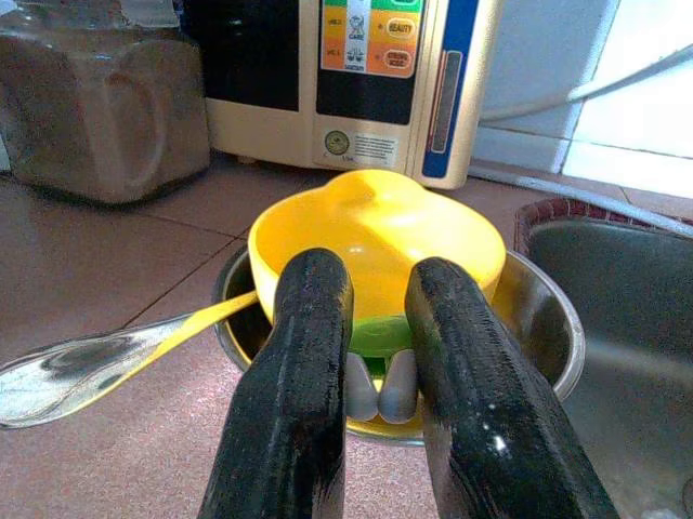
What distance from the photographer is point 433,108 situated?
30.6 cm

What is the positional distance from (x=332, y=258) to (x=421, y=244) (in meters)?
0.157

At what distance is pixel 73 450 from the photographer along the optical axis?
0.507 feet

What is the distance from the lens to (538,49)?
0.407 metres

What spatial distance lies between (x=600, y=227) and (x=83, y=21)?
409mm

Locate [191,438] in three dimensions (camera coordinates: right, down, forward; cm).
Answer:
(-5.9, 6.7, 16.1)

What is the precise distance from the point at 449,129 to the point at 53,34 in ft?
0.824

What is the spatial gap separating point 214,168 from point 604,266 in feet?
1.164

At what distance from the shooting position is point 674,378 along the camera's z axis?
406 mm

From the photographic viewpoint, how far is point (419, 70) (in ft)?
0.974

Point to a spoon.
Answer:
(64, 373)

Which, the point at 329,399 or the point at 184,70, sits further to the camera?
the point at 184,70

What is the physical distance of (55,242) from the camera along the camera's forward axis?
269 millimetres

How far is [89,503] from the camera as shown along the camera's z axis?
0.140m

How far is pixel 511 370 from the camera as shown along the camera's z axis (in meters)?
0.063

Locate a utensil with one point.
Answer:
(380,337)

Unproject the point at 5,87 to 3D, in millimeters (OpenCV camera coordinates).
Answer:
(-212, -106, 269)

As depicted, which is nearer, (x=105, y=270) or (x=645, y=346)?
(x=105, y=270)

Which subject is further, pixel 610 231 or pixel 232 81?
pixel 610 231
